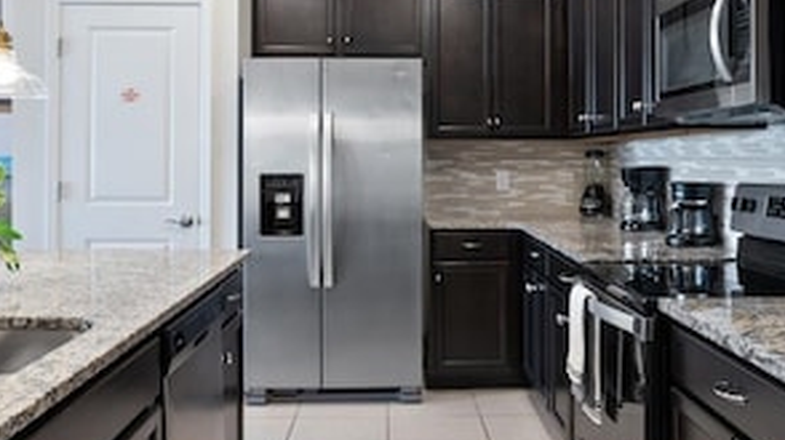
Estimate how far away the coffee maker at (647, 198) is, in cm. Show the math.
Edge pixels: (644, 165), (644, 231)
Actual size ≈ 33.4 cm
Size in the image = 231 - 165 = 66 px
Focal length ≈ 760 px
Depth = focal length × actual size / size in the image = 760 × 33.4 / 66 = 384.6 cm
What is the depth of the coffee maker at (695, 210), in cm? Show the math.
Edge pixels: (695, 181), (695, 247)
Actual size ≈ 28.2 cm
Size in the image = 247 - 181 = 66 px
Depth = focal length × actual size / size in the image = 760 × 28.2 / 66 = 324.7 cm
